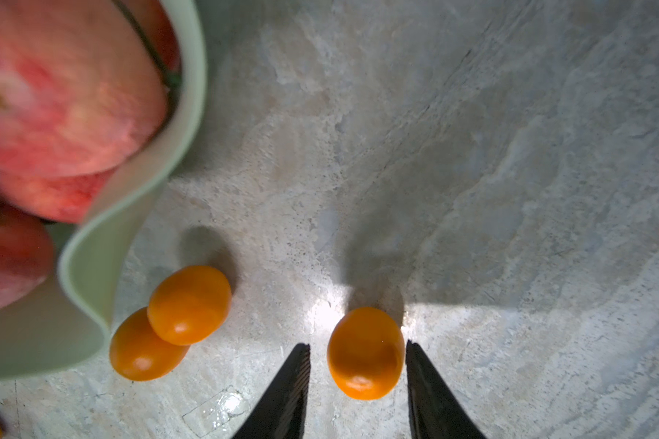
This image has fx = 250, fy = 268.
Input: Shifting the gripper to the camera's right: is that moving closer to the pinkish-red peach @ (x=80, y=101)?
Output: no
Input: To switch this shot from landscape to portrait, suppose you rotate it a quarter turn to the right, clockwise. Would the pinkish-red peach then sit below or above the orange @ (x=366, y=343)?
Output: above
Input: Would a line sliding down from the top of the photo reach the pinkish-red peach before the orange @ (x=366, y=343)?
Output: yes
